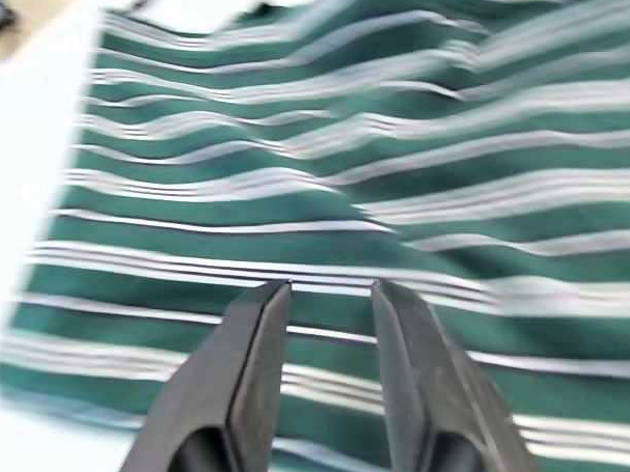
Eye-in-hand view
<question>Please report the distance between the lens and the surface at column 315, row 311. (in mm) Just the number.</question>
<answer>110</answer>
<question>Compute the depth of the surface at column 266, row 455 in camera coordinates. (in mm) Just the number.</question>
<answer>63</answer>
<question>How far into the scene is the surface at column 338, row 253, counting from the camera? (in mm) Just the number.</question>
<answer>114</answer>
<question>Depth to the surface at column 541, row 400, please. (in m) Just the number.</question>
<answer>0.092</answer>
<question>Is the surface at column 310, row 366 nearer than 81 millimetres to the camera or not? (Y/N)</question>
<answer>N</answer>
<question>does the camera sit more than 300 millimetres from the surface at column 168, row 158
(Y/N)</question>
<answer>N</answer>
